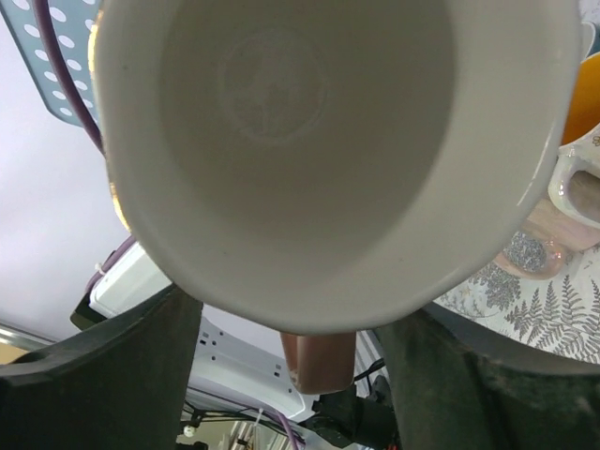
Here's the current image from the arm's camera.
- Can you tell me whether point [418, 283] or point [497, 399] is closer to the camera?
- Point [497, 399].
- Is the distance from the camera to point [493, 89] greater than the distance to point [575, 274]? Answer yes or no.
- No
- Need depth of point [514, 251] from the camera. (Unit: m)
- 0.510 m, roughly.
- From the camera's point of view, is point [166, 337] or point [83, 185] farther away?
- point [83, 185]
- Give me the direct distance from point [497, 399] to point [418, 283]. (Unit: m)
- approx 0.029 m
